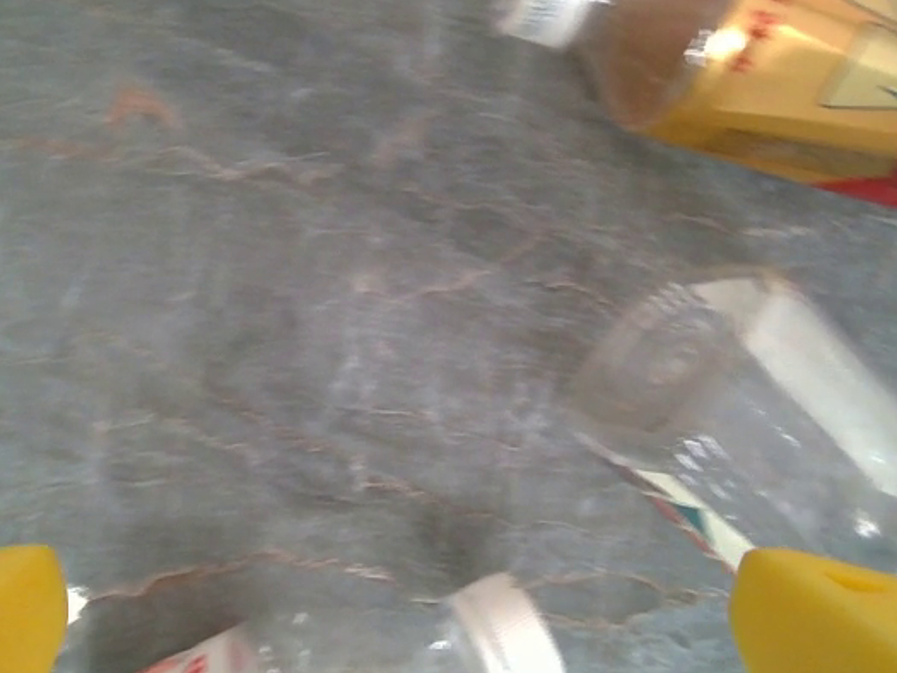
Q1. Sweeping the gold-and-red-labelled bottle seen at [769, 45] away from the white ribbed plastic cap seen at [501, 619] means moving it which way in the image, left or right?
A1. right

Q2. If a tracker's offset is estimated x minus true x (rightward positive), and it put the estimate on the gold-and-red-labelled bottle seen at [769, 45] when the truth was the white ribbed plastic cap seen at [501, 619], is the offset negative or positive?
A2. positive

